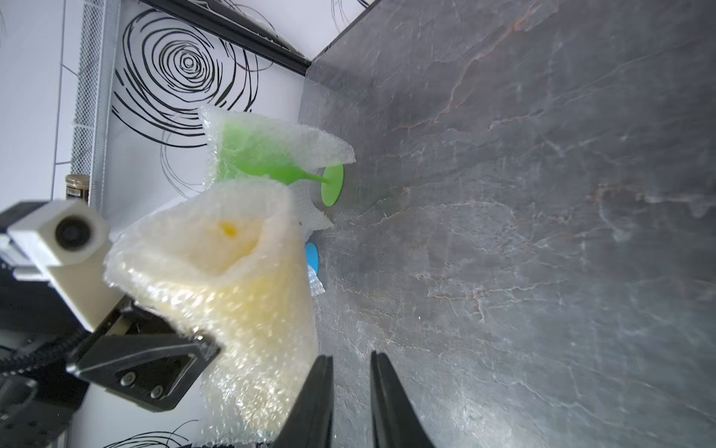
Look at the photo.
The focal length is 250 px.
[request] which way to nudge the arm for the lime green goblet at (271,155), left or right
Answer in a sentence.
[reply] To center on the lime green goblet at (271,155), the arm must translate left.
[request] up or down, end-effector frame, gripper line to the lime green goblet at (271,155), how far
Use cm. Answer in a sentence.
[reply] In the end effector frame, the vertical misalignment between the approach axis and the lime green goblet at (271,155) is 1.7 cm up.
[request] how far do the fingers have to go forward to get to the lime green goblet at (271,155)
Use cm. Answer in a sentence.
[reply] The approach-axis offset between the TCP and the lime green goblet at (271,155) is 25.5 cm.
